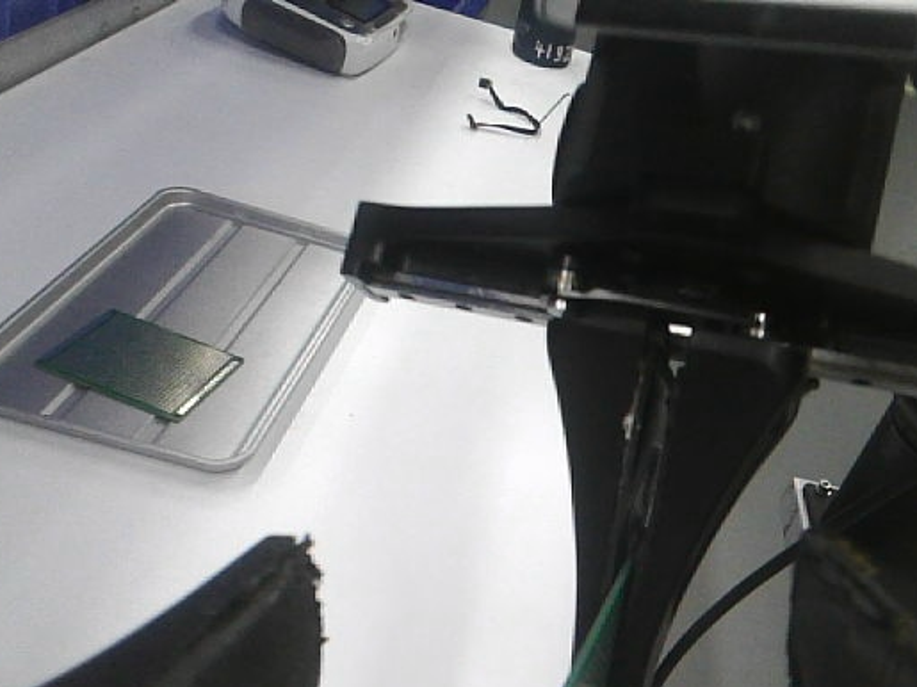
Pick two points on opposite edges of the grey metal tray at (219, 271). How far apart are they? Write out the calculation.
Physical size ≈ 15.3 cm
Opposite edges: (43, 288), (323, 363)
Size in the image = √((323 - 43)² + (363 - 288)²) = 290 px
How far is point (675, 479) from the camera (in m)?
0.169
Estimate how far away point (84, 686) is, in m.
0.074
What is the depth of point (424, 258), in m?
0.175
